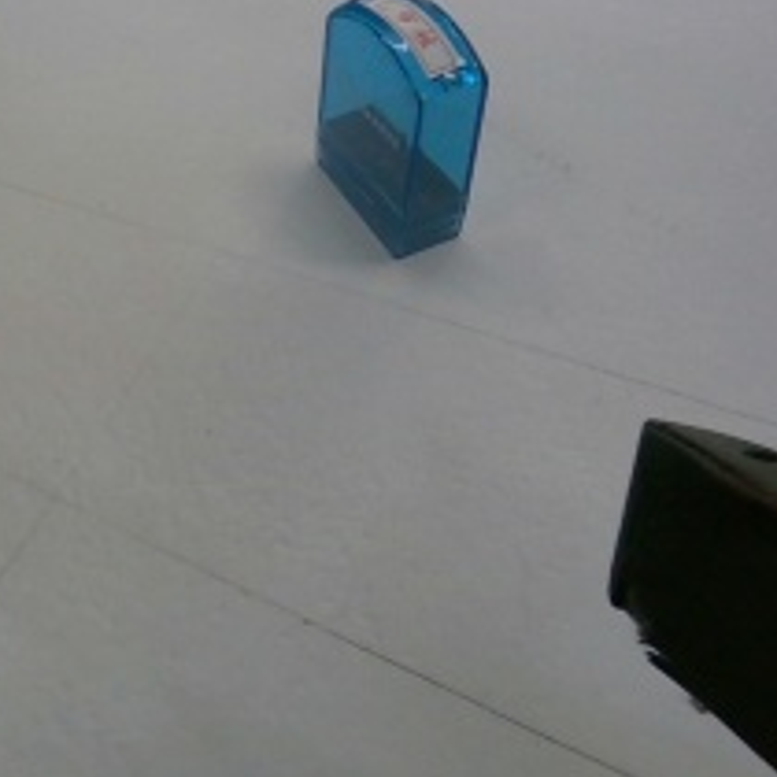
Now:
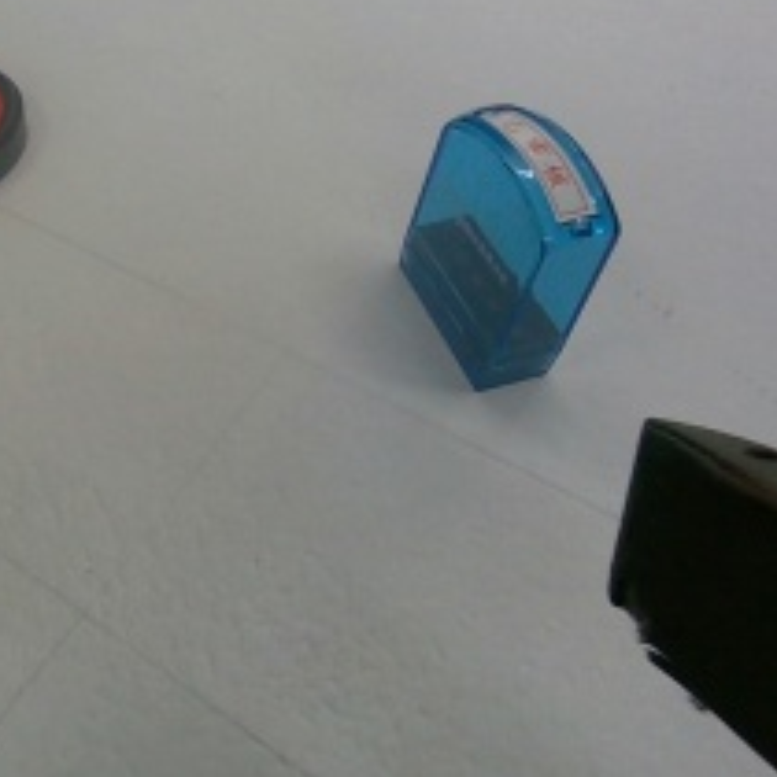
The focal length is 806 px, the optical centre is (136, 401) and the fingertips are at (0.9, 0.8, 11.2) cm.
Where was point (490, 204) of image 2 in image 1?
[375, 79]
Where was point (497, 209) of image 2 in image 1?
[381, 81]
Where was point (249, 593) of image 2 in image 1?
[203, 459]
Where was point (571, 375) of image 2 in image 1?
[482, 233]
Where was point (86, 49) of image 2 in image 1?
[13, 16]
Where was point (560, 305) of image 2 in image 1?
[451, 158]
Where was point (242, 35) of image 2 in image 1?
out of view
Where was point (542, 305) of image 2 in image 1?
[433, 160]
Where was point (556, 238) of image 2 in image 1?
[431, 93]
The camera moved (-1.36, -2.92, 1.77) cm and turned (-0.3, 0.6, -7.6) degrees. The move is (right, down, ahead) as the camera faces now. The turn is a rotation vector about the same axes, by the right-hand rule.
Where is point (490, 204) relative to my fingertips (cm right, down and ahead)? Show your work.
In image 1: (375, 79)
Lens distortion: small
Corrected for the turn = (375, 79) rotated by (0.3, -0.6, 7.6) degrees = (407, 109)
Parallax in y = 109 - 204 = -95 px
Pixels from centre = 109 - 401 = -292 px
Depth = (focal length * move down - pixels from centre * move ahead) / parallax = (806 * (-2.92) - (-292) * 1.77) / (-95) = (-2353.52 - (-516.84)) / (-95) = -1836.68 / (-95) = 19.3 cm
Right of the camera = (x - centre x) * depth / focal length = (490 - 136) * 19.3 / 806 = 8.5 cm
Down from the camera = (y - centre y) * depth / focal length = (204 - 401) * 19.3 / 806 = -4.7 cm
Offset = (right, down, depth) - fingertips = (8.5, -4.7, 19.3) - (0.9, 0.8, 11.2) = (7.6, -5.5, 8.1) cm
Between the fingers? no
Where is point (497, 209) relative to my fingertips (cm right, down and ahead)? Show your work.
In image 1: (381, 81)
Lens distortion: small
Corrected for the turn = (381, 81) rotated by (0.3, -0.6, 7.6) degrees = (413, 112)
Parallax in y = 112 - 209 = -97 px
Pixels from centre = 112 - 401 = -289 px
Depth = (focal length * move down - pixels from centre * move ahead) / parallax = (806 * (-2.92) - (-289) * 1.77) / (-97) = (-2353.52 - (-511.53)) / (-97) = -1841.99 / (-97) = 19.0 cm
Right of the camera = (x - centre x) * depth / focal length = (497 - 136) * 19.0 / 806 = 8.5 cm
Down from the camera = (y - centre y) * depth / focal length = (209 - 401) * 19.0 / 806 = -4.5 cm
Offset = (right, down, depth) - fingertips = (8.5, -4.5, 19.0) - (0.9, 0.8, 11.2) = (7.6, -5.3, 7.8) cm
Between the fingers? no
